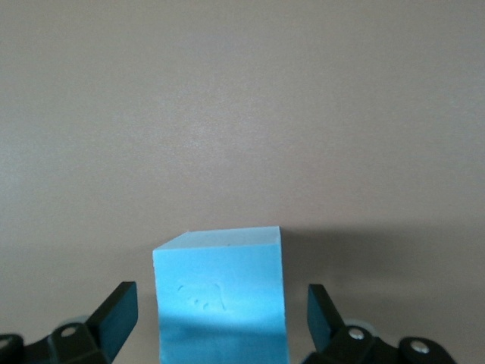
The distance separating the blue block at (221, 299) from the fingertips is 0.028 m.
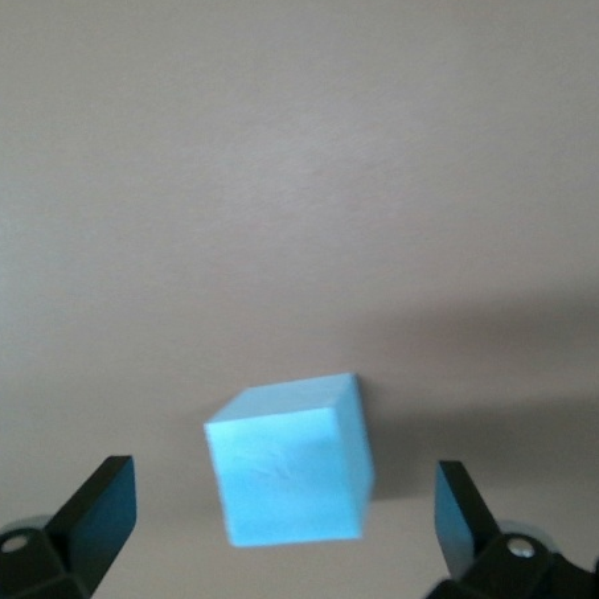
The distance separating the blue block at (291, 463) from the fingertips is 0.070 m.
